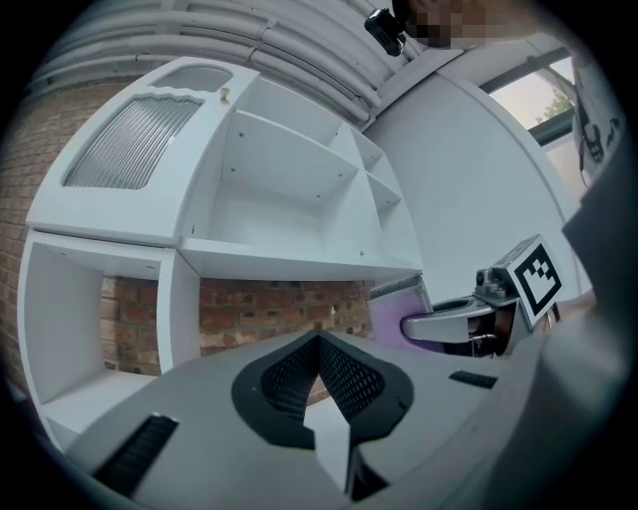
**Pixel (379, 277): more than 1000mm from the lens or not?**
no

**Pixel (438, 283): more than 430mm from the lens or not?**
yes

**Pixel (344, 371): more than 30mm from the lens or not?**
yes

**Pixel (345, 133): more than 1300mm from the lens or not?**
no

